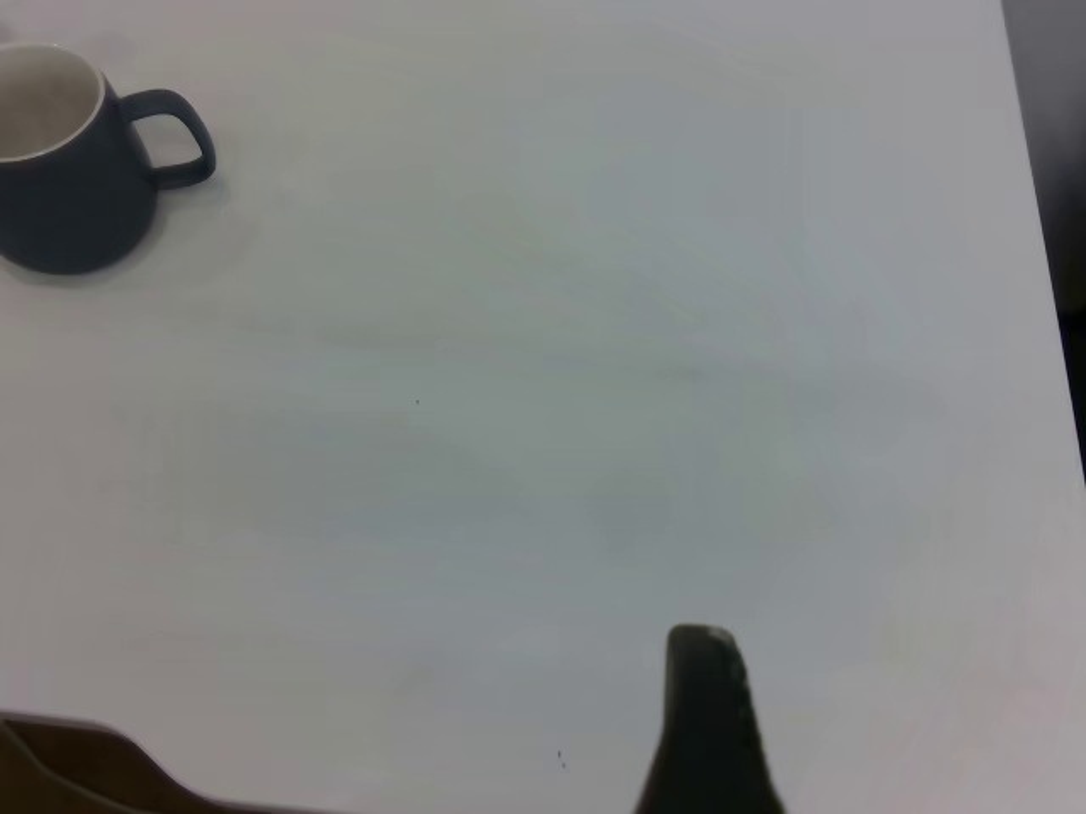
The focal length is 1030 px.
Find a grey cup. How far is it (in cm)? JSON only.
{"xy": [77, 161], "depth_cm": 49.1}
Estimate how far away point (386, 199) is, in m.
0.587
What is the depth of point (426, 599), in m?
0.478
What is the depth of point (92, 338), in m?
0.536
